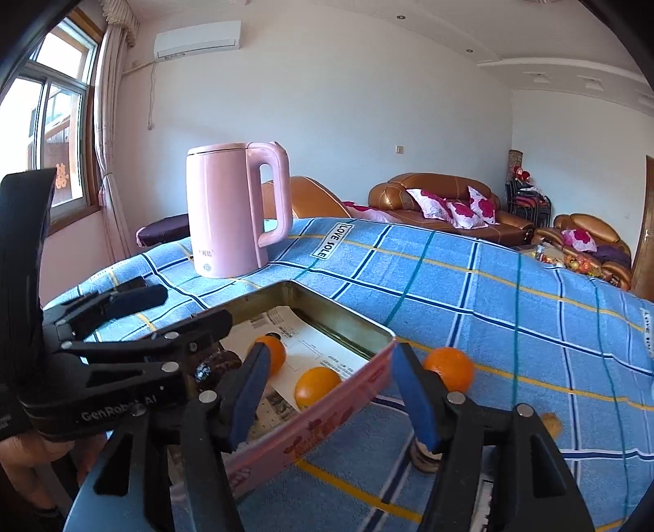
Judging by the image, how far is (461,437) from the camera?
54 mm

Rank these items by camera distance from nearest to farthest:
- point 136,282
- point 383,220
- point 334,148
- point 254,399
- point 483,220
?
point 254,399 → point 136,282 → point 383,220 → point 334,148 → point 483,220

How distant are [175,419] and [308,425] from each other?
3.46 inches

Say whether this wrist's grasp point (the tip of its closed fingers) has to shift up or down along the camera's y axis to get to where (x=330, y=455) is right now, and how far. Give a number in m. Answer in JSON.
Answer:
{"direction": "down", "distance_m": 0.081}

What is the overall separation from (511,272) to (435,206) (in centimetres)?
200.5

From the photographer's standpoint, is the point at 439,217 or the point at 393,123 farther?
the point at 393,123

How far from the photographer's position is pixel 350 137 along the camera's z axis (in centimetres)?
219.6

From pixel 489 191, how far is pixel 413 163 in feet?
4.016

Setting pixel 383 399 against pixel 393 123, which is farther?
pixel 393 123

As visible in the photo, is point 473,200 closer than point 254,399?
No

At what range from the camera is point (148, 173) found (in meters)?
1.621

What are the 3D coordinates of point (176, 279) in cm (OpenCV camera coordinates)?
(-26.4, -0.4, 37.3)

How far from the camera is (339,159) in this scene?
7.405ft

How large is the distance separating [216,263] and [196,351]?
300mm

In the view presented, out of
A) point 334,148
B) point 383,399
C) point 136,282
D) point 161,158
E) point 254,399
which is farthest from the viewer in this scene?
point 334,148

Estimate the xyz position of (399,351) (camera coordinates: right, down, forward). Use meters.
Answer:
(0.031, 0.032, 0.108)

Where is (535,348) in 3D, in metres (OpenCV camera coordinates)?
(0.234, 0.076, 0.207)

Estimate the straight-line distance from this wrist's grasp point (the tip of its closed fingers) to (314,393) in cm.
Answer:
5.2

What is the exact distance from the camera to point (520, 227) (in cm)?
239.7

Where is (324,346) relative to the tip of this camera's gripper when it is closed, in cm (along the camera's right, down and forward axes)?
(-0.7, 2.7, 11.4)

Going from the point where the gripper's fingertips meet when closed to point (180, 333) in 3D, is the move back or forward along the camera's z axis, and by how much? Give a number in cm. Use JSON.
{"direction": "back", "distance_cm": 2.7}

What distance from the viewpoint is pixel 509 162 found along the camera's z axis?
3.073 m

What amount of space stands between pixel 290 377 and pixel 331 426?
0.222 feet

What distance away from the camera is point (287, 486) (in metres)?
0.118

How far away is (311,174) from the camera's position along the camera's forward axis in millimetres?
2224

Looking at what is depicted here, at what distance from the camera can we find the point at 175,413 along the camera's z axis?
0.065 m

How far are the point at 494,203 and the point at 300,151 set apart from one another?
254.2cm
